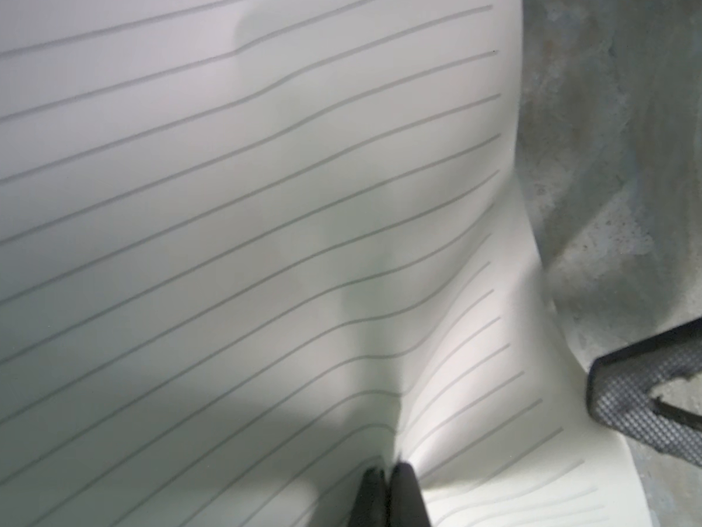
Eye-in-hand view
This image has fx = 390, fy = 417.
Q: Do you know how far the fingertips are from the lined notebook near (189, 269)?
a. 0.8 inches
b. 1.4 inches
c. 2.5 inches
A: c
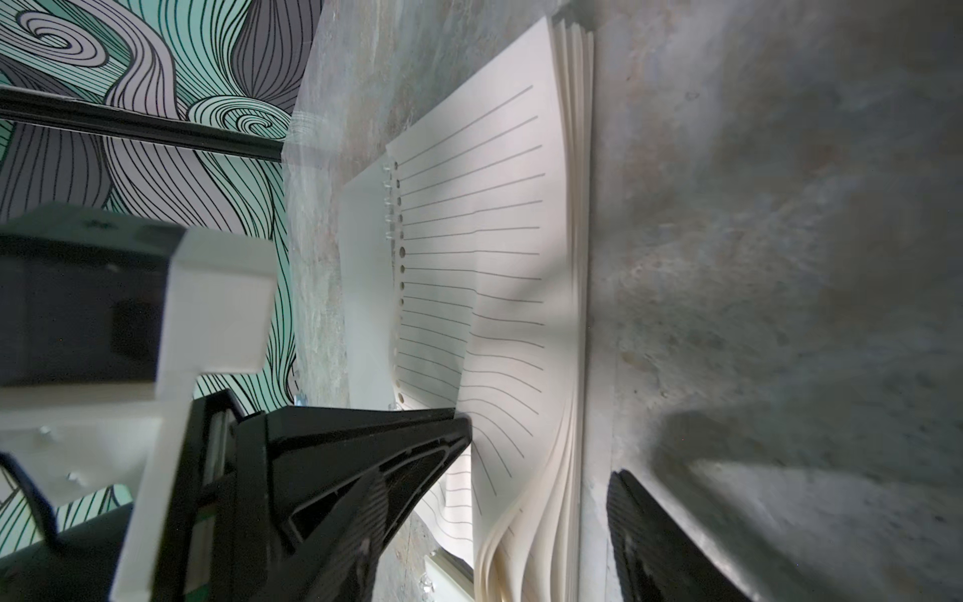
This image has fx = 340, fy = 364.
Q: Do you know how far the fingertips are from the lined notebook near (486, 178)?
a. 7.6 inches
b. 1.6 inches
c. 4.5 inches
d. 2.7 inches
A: c
